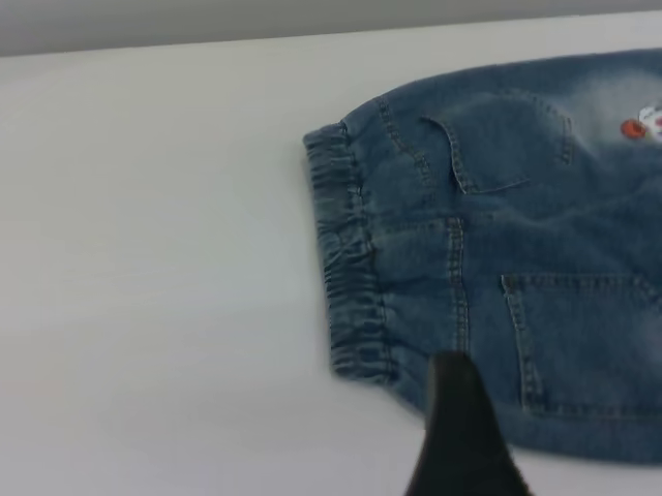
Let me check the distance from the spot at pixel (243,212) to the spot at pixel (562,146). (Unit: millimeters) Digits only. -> 309
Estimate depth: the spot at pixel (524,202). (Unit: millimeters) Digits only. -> 569
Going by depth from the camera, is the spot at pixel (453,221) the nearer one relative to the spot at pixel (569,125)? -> yes
